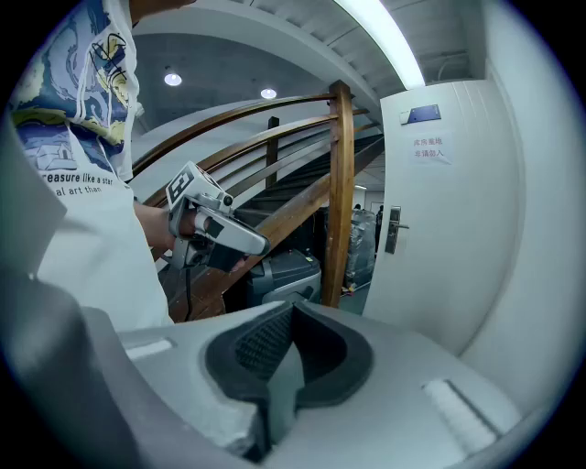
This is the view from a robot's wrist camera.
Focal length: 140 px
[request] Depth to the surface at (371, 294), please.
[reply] 101.7 centimeters
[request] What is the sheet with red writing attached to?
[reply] It is on the white door, below a small blue plate.
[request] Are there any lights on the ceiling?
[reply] Yes, there are lights on the ceiling, including a long bright strip.
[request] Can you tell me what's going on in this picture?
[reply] A fisheye view past a dark gripper shows a person in a printed white top holding a grey-and-white handheld device near a wooden staircase and a white door.
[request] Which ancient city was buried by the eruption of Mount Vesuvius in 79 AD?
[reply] Pompeii was buried by that eruption, along with nearby towns such as Herculaneum.
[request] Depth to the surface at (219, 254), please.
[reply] 20.2 centimeters
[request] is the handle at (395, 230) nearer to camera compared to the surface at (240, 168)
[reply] yes
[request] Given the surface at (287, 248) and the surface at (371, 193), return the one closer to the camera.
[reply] the surface at (287, 248)
